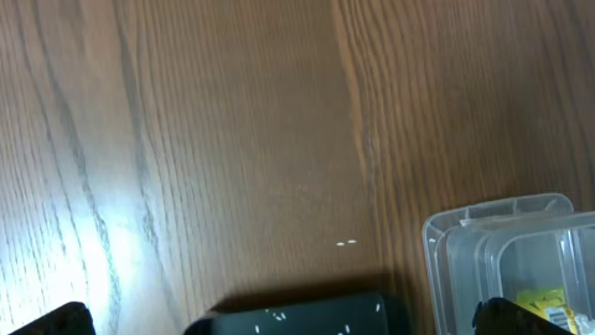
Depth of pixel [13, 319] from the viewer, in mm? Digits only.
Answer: 339
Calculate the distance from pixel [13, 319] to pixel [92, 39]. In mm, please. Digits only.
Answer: 259
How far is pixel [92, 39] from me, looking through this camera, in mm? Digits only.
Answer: 354
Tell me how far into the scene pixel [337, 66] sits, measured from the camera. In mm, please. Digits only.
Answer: 371
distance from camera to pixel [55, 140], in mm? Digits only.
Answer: 348
